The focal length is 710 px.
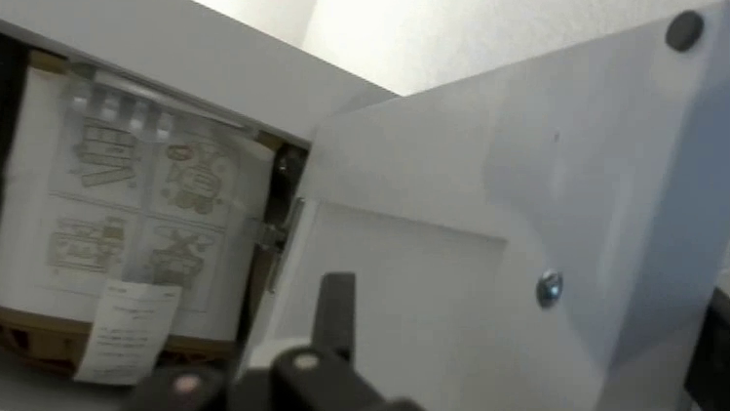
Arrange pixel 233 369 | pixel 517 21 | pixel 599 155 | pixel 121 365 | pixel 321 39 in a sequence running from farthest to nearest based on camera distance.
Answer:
1. pixel 321 39
2. pixel 233 369
3. pixel 121 365
4. pixel 517 21
5. pixel 599 155

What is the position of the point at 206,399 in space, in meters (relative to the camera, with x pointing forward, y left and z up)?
(0.107, 0.024, -0.029)

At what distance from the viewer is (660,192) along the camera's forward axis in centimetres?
14.5

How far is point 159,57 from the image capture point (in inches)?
18.14

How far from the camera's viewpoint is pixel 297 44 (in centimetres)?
82.2

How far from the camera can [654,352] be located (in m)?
0.148

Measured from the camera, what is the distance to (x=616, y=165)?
0.160 meters

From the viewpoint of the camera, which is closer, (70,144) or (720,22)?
(720,22)

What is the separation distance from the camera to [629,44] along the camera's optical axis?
16.6cm

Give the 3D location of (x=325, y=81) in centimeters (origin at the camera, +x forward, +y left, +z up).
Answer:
(51.5, 2.9, 8.8)

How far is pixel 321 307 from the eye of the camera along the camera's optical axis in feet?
0.464

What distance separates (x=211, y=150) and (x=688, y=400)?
1.466 ft

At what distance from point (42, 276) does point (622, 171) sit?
0.445 meters

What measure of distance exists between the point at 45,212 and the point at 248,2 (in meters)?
0.380

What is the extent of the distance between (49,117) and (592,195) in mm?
434

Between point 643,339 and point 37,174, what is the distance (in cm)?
45.7

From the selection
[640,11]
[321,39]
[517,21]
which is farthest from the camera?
[321,39]

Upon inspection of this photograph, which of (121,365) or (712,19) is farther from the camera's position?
(121,365)

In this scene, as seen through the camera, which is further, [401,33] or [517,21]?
[401,33]

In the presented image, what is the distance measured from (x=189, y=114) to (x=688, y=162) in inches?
17.44

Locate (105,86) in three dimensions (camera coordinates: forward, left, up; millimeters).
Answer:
(489, 175, 80)

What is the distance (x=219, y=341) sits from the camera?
1.849 feet

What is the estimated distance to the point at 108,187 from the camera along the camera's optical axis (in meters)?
0.515
